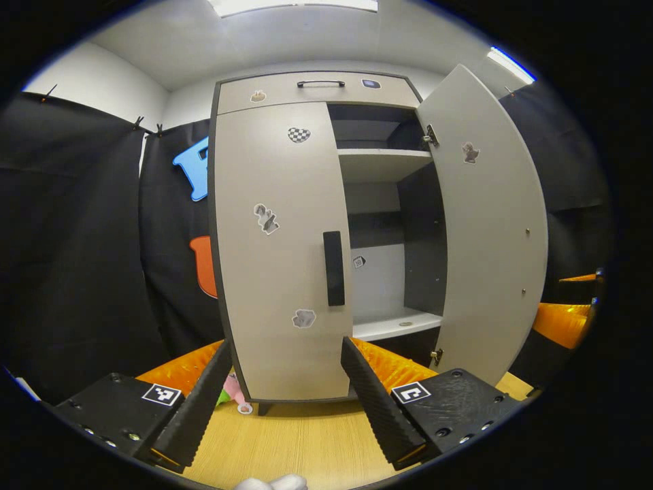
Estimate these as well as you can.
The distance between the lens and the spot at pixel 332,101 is 392 mm.
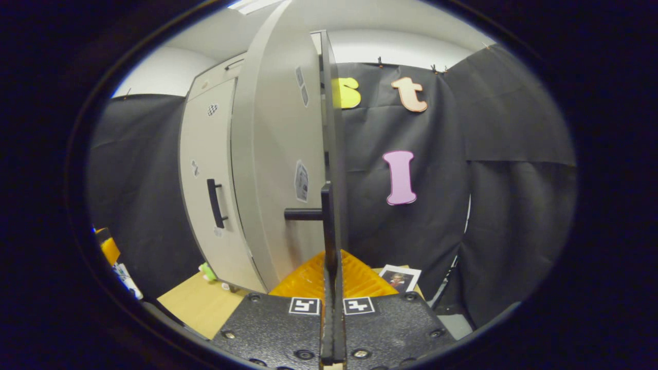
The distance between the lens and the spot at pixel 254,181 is 111 mm.
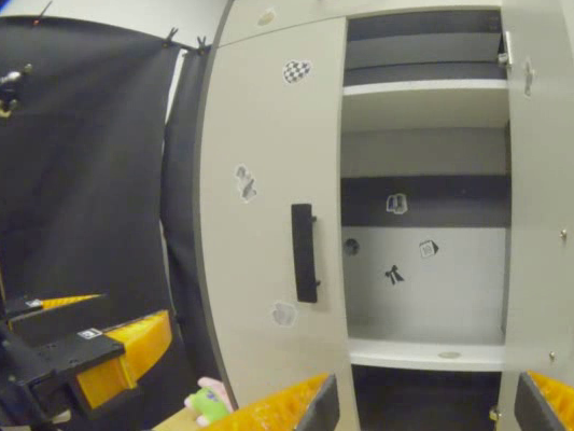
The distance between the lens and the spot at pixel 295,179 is 178 mm.
